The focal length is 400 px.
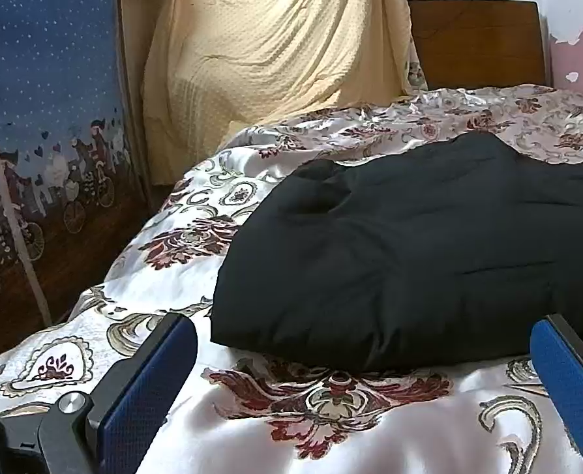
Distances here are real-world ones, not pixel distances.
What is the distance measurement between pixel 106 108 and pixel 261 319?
1143 mm

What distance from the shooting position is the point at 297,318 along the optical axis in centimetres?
26.7

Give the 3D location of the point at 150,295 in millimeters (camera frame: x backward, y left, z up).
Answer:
(-355, 132, -54)

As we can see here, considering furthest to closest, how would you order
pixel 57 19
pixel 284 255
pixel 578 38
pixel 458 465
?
pixel 578 38 → pixel 57 19 → pixel 284 255 → pixel 458 465

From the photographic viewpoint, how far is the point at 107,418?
7.2 centimetres

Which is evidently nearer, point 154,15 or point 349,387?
point 349,387

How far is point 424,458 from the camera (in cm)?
14.2

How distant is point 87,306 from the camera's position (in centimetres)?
31.2

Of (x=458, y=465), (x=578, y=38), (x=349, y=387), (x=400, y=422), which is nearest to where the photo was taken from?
(x=458, y=465)

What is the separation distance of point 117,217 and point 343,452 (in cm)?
121.5

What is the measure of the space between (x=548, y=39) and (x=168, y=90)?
6.263 ft

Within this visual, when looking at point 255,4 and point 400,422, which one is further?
point 255,4

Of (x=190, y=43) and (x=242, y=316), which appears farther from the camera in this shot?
(x=190, y=43)

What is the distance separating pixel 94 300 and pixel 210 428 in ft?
0.677

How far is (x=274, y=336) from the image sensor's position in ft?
0.872

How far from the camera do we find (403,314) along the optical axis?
25.9cm

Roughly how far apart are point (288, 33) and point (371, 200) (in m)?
1.381

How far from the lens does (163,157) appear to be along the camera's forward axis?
1569 mm

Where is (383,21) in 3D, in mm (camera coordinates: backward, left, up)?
(-1681, -409, 1021)

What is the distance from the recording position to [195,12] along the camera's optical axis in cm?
150.9

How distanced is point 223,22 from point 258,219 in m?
1.483

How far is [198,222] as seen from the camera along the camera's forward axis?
1.830 ft

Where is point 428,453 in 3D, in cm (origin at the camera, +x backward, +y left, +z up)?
(-14.3, -5.3, -9.2)
